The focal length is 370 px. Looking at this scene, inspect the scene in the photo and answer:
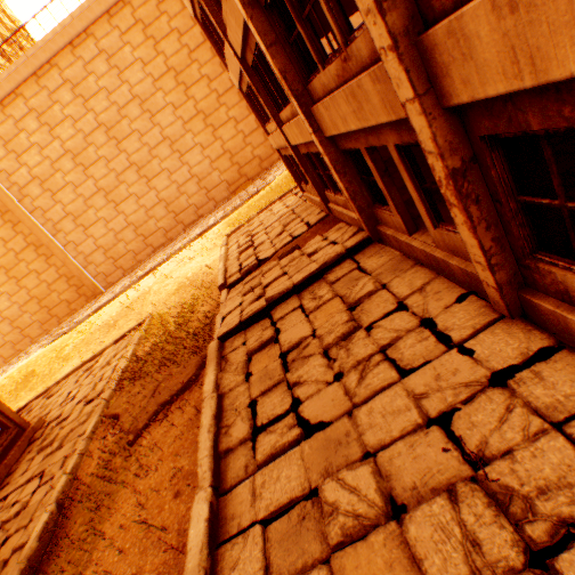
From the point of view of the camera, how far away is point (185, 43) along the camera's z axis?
33.2m

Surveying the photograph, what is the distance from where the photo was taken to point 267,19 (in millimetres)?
7672

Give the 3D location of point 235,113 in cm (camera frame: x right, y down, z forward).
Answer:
(-487, -1612, 3542)

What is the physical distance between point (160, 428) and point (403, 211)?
25.0 feet

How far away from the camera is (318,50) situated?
643cm

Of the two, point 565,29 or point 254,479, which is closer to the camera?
point 565,29

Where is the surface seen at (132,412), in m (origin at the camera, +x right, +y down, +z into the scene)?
(-4.51, 3.67, 10.37)

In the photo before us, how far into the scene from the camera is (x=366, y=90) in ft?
16.8

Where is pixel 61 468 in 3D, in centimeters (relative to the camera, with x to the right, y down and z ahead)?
(-699, 560, 1081)

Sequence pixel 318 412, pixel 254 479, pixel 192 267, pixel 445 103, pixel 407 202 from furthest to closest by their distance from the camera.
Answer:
pixel 192 267, pixel 407 202, pixel 318 412, pixel 254 479, pixel 445 103

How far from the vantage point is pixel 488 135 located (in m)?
3.61

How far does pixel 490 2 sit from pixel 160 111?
37.1 m

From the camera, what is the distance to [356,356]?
6.00 meters

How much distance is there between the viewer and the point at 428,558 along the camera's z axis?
3002 millimetres

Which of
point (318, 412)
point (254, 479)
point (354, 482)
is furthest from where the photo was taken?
point (318, 412)

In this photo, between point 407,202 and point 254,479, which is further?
point 407,202

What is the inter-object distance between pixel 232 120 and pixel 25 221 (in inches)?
867

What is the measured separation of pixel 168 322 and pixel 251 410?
486 inches

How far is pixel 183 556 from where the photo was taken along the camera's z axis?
16.6ft

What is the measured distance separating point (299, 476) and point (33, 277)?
4203 cm

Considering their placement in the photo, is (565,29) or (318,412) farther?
(318,412)

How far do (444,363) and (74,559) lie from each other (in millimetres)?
8063

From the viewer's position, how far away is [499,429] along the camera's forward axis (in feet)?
12.0
